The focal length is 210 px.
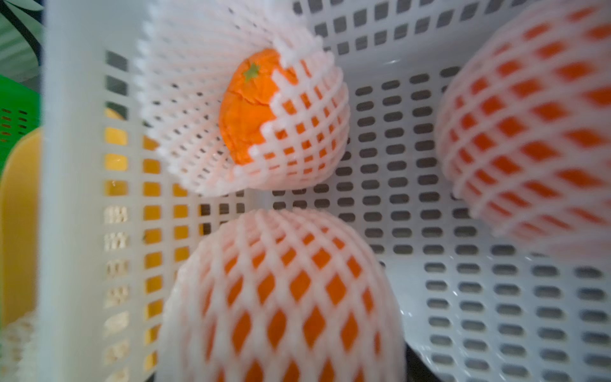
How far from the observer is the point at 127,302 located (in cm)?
9.1

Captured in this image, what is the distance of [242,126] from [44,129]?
0.073 meters

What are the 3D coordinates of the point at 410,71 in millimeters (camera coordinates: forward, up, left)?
(131, 69, -71)

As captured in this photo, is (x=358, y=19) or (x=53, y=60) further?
(x=358, y=19)

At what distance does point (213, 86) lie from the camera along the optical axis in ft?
0.346

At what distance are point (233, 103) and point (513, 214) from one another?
11.4cm

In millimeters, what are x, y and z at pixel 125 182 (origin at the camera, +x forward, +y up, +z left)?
(94, 4, 74)

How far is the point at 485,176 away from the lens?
75 millimetres

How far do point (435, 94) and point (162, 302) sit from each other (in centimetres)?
18.0

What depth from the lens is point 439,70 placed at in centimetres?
12.5

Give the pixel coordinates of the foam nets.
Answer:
(281, 264)

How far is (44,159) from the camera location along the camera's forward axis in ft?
0.264

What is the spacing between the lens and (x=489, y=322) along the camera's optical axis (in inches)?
4.51

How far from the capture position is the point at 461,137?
8.0cm

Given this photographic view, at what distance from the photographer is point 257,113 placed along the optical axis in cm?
9.4

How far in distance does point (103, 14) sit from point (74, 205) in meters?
0.073

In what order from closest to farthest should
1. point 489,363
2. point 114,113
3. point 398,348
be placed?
1. point 398,348
2. point 114,113
3. point 489,363

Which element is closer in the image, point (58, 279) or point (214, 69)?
point (58, 279)
